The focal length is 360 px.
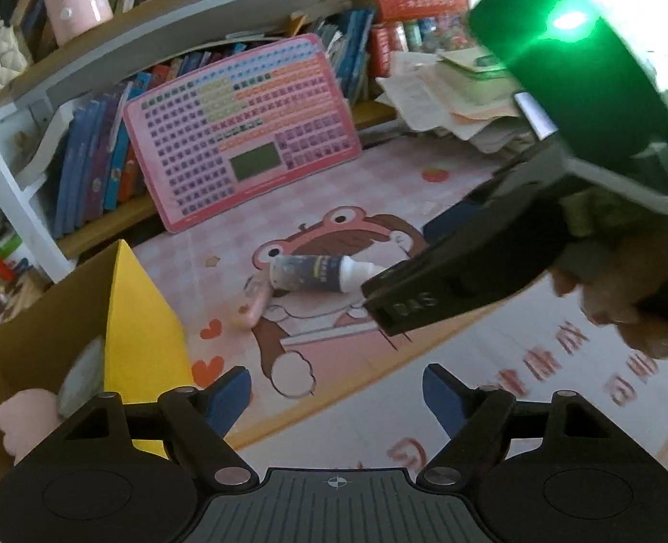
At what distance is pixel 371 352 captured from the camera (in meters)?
0.276

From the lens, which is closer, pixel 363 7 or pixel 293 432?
pixel 293 432

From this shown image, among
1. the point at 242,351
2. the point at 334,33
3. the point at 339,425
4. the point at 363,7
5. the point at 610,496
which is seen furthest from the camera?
the point at 363,7

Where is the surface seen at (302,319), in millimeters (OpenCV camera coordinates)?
(-28, 43, 317)

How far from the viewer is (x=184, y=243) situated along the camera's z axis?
1.510 feet

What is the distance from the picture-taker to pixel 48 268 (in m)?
0.445

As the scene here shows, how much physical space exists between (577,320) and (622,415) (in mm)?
92

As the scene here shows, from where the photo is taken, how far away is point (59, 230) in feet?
1.624

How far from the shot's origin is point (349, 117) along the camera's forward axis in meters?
0.512

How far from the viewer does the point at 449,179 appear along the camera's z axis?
43.7 cm

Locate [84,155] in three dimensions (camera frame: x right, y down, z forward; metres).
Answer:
(-0.405, -0.193, 0.458)

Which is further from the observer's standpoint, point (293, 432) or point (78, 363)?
point (78, 363)

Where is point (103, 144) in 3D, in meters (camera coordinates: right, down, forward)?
(-0.369, -0.208, 0.462)

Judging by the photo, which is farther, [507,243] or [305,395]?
[305,395]

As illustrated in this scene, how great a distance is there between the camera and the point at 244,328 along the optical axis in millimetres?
322

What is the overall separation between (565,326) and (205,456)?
284 mm

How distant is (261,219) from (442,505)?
1.433ft

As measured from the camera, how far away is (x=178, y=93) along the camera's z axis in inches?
17.20

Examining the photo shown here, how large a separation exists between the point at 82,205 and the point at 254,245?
357mm

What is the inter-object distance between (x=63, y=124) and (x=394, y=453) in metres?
0.584

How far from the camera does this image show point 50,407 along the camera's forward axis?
221 mm

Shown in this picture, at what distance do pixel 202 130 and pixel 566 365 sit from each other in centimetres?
51.2

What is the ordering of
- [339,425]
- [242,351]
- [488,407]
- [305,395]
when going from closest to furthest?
[488,407]
[339,425]
[305,395]
[242,351]
